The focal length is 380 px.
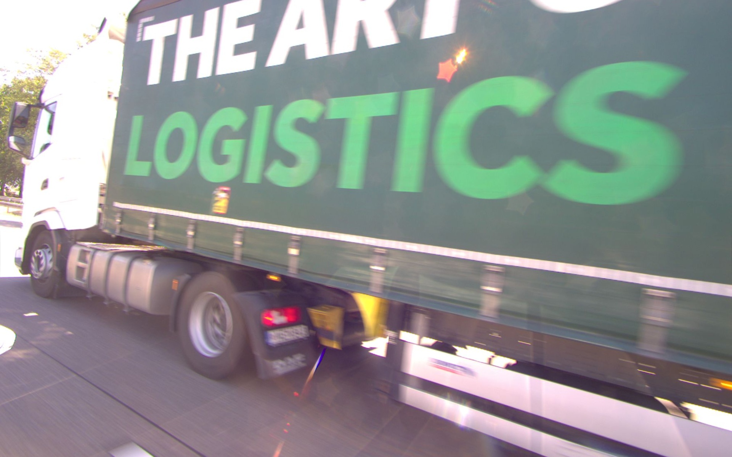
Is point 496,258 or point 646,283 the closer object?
point 646,283

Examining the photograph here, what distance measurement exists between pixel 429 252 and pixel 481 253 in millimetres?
318

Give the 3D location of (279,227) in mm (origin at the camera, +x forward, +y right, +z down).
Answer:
(3119, -729, -91)

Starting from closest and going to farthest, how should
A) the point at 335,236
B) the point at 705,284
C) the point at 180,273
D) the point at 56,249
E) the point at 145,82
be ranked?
the point at 705,284 → the point at 335,236 → the point at 180,273 → the point at 145,82 → the point at 56,249

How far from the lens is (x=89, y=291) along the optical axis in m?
4.77

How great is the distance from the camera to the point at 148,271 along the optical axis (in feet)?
13.8

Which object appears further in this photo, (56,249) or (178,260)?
(56,249)

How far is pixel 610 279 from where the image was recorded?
1864 mm

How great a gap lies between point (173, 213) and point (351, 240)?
87.7 inches

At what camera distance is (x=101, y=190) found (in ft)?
15.6

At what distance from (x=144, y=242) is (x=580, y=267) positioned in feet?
13.7

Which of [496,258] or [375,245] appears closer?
[496,258]

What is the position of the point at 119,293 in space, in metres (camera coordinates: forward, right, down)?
(4.67, -3.08, 0.65)

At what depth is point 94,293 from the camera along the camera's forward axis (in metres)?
4.75

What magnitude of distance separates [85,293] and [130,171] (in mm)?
1733

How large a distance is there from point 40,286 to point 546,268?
7756 mm

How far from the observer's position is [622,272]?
6.07 ft

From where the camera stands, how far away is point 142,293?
4.20 metres

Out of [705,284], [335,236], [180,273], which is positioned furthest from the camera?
[180,273]

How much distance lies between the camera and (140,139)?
4288mm

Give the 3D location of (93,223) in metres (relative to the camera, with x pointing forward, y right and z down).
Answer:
(4.85, -3.54, -0.19)

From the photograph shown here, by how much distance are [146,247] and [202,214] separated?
1878 mm

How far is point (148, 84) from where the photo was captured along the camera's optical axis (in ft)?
15.2
